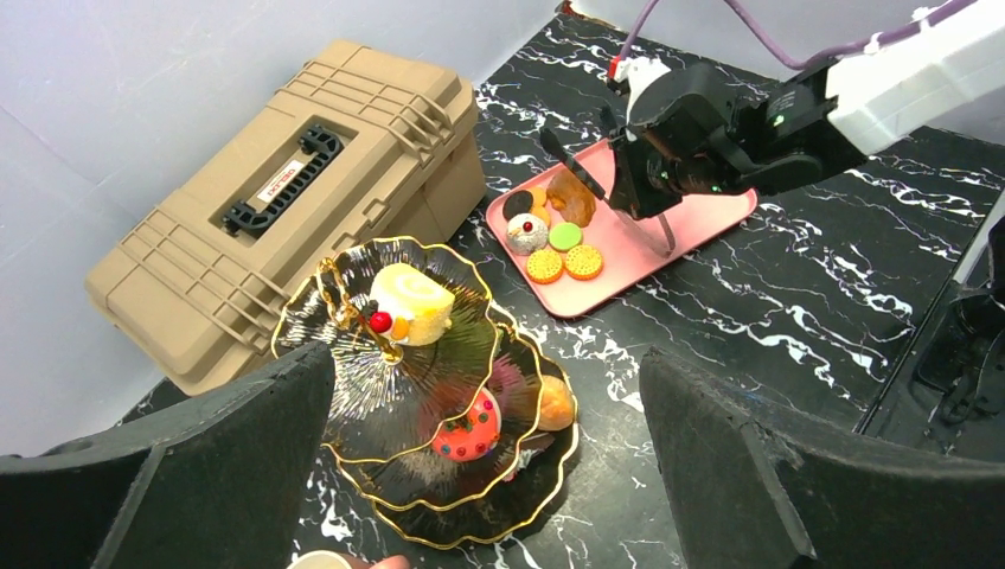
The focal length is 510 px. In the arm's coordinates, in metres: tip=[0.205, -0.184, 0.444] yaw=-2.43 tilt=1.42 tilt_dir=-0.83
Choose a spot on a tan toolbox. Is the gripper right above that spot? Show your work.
Tan toolbox: at (350, 166)
Where the gripper would land: (572, 526)
Offset right in the picture ≈ -0.189 m
Offset up in the picture ≈ 0.320 m
Picture right, in the arm's axes = (cos(yaw), sin(yaw)) = (cos(-2.43), sin(-2.43)) = (-0.757, -0.653)
Picture up, in the arm's axes = (-sin(yaw), cos(yaw)) = (0.653, -0.757)
Move = offset right · picture right + offset up · picture up = -0.189 · (-0.757, -0.653) + 0.320 · (0.653, -0.757) = (0.352, -0.119) m
Goal = tip + move = (0.205, -0.184) + (0.352, -0.119) = (0.557, -0.303) m
Distance to move = √(0.352² + (-0.119)²) = 0.372 m
Lined up (within 0.02 m)? 0.372 ≥ 0.02, so no
